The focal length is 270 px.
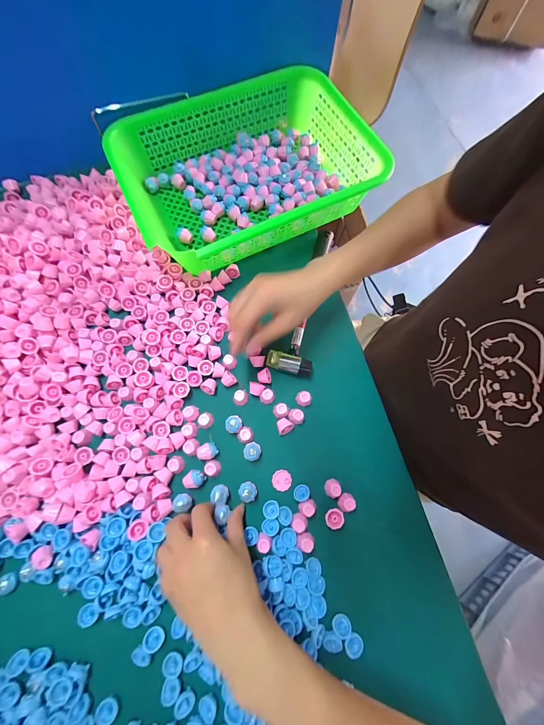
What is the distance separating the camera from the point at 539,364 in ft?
0.577

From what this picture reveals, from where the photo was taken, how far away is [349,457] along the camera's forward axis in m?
0.350

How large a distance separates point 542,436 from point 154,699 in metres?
0.422

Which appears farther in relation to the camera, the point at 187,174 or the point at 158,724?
the point at 187,174

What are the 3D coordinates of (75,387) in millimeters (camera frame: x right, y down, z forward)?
(-251, 32, 349)

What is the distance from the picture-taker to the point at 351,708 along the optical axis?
19.4 cm

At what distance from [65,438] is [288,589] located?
12.21 inches

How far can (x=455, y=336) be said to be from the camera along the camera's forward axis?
0.769 feet

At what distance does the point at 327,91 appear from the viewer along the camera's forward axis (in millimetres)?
439

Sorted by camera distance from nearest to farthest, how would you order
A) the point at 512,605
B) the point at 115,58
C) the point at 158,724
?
the point at 158,724 < the point at 115,58 < the point at 512,605

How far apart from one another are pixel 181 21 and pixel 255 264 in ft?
0.894

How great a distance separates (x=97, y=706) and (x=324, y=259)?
0.517m

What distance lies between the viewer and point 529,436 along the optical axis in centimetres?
18.6

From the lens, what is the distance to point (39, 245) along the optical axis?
364mm

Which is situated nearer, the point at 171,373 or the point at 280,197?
the point at 171,373

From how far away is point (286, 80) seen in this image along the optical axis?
18.20 inches

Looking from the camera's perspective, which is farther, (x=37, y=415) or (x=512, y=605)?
(x=512, y=605)

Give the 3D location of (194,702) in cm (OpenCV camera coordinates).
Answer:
(-7.7, 33.7, 27.0)

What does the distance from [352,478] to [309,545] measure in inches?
3.60

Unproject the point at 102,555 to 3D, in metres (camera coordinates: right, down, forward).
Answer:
(-0.179, 0.204, 0.288)

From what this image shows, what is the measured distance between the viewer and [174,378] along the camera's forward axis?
1.174 ft

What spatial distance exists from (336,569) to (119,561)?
23.9 centimetres

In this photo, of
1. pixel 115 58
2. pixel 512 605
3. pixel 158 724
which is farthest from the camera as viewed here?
pixel 512 605
